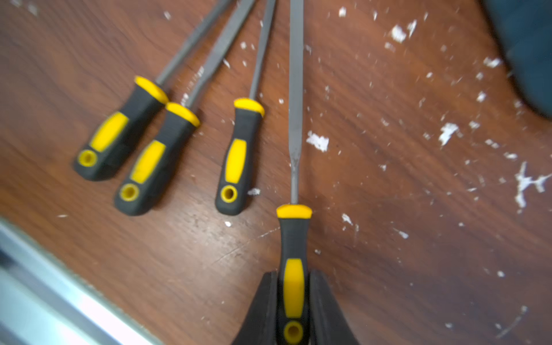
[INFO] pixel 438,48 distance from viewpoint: 134 millimeters.
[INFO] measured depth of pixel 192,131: 121 millimeters.
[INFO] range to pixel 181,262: 116 millimeters.
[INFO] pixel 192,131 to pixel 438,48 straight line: 175 millimeters.
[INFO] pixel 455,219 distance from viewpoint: 123 millimeters.
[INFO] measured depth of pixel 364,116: 128 millimeters.
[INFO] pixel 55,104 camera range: 122 millimeters.
